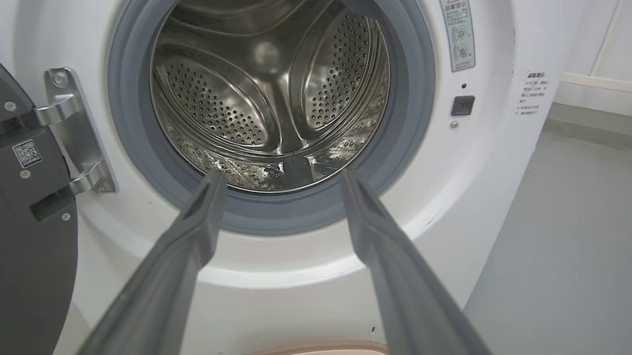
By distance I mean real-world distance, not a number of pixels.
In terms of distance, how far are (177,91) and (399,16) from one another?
0.551m

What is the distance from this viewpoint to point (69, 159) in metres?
0.291

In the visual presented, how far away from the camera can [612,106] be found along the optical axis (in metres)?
1.462

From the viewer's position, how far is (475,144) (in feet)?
1.202

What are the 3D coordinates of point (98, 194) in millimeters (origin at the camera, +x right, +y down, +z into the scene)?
(-258, 20, 325)

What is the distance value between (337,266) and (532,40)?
0.354 metres

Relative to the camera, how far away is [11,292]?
230 mm

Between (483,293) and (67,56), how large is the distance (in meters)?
0.846

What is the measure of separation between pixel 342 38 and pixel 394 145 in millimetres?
398

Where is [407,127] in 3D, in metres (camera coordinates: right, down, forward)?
(0.105, -0.058, 0.345)

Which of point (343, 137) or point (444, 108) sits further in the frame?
point (343, 137)

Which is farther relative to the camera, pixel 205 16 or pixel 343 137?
pixel 343 137

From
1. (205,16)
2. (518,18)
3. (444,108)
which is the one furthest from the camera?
(205,16)

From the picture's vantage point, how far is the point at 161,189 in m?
0.337

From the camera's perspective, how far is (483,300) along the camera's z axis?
26.94 inches

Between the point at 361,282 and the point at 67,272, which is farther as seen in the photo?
the point at 361,282

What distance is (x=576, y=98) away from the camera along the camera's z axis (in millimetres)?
1517

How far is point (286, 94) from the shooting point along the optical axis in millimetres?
682

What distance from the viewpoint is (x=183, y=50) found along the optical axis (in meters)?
0.599

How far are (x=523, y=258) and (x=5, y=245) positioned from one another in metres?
0.973

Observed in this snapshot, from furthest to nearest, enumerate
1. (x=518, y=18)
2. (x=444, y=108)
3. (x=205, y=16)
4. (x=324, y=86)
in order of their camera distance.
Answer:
(x=324, y=86), (x=205, y=16), (x=444, y=108), (x=518, y=18)

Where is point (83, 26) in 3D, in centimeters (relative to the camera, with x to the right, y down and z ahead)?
(-21.0, -13.6, 23.5)

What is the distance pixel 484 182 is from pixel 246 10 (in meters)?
0.528
